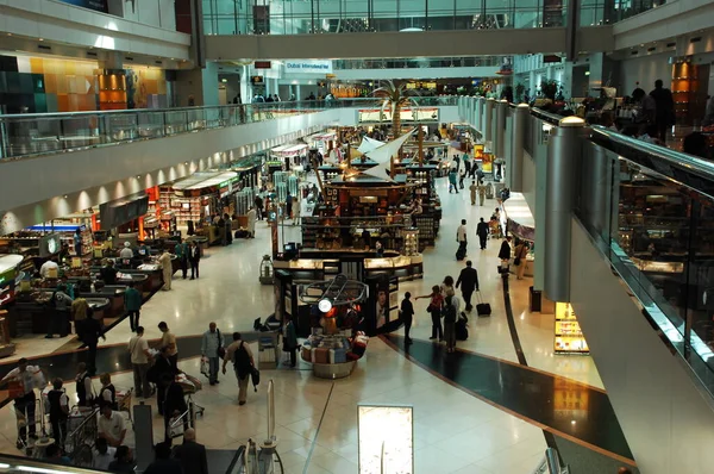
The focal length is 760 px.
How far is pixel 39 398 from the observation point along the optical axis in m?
11.9

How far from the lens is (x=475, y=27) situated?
1054 inches

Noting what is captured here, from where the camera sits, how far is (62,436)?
10656 mm

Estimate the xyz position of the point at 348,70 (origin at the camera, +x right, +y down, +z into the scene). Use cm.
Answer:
(-62, -1159, 5322)

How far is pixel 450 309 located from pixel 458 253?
364 inches

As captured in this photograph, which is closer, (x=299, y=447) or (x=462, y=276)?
(x=299, y=447)

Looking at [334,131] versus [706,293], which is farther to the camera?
[334,131]

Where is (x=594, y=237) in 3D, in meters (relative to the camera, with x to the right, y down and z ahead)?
(1.64, 0.00, 5.28)

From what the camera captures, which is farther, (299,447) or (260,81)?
(260,81)

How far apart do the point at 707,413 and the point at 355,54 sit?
81.1 feet

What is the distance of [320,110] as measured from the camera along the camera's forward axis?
4556 centimetres

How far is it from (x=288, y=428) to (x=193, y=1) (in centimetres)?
1967

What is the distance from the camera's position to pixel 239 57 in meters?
27.2

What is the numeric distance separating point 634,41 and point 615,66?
4516 mm

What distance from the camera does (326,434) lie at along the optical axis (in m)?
11.1

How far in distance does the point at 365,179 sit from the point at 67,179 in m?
16.1

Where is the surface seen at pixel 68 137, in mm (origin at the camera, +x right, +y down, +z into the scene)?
(-5113, -1761, 13500)

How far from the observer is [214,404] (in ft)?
40.5

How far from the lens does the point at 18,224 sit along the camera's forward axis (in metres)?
12.1

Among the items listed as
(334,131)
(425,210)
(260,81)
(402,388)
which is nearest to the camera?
(402,388)

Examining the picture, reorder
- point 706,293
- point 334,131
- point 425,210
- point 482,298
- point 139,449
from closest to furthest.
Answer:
point 706,293 → point 139,449 → point 482,298 → point 425,210 → point 334,131

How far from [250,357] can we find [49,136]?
5.02 metres

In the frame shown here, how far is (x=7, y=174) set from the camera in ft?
37.1
